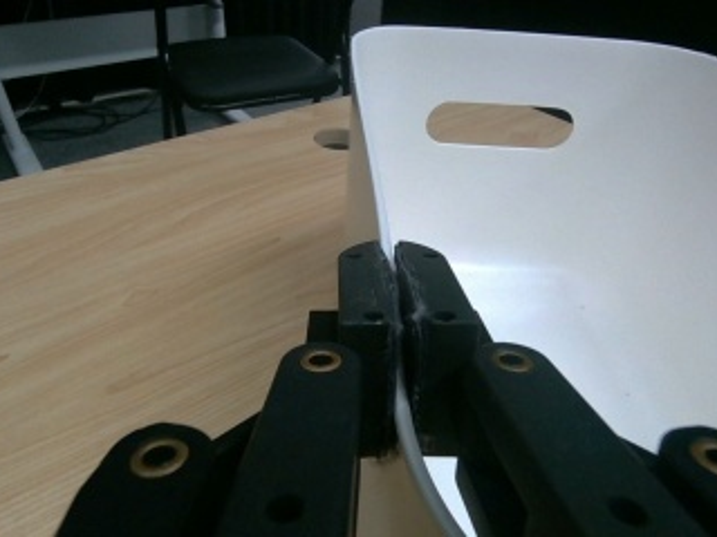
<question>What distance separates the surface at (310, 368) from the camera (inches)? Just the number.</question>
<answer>2.8</answer>
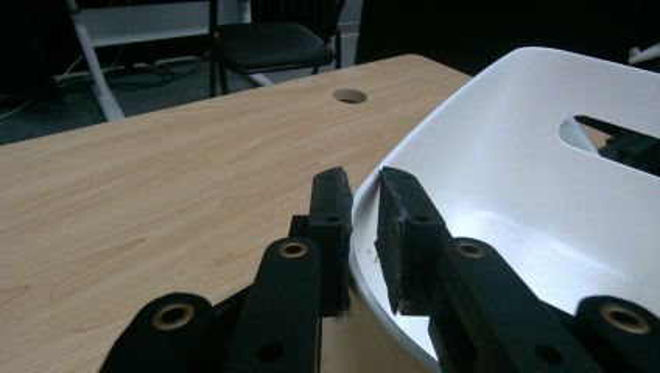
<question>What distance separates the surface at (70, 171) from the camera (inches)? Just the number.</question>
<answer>12.4</answer>
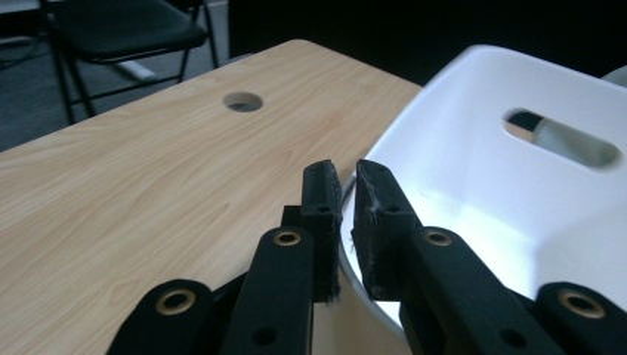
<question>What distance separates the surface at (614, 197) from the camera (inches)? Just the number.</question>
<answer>8.4</answer>
